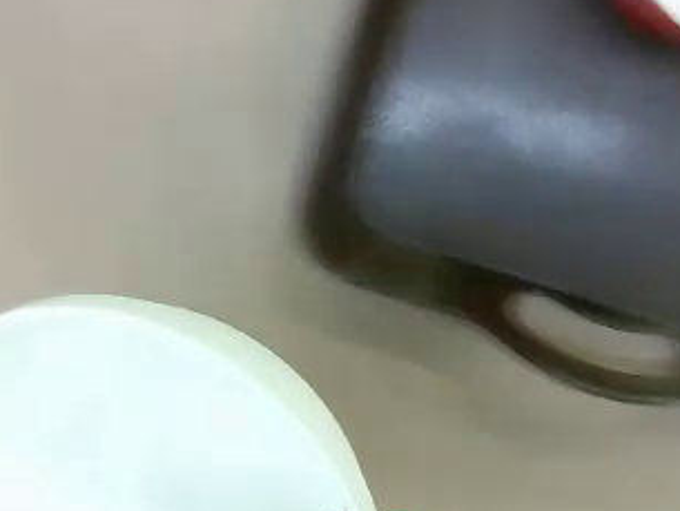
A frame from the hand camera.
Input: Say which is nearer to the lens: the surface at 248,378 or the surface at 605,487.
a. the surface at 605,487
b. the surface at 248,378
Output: b
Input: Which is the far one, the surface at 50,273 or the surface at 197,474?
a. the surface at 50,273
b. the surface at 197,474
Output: a
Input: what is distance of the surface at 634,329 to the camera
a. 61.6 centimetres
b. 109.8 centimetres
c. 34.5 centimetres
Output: c
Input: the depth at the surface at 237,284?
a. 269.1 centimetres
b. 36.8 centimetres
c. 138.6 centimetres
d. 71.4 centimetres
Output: b
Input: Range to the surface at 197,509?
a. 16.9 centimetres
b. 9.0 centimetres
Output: a
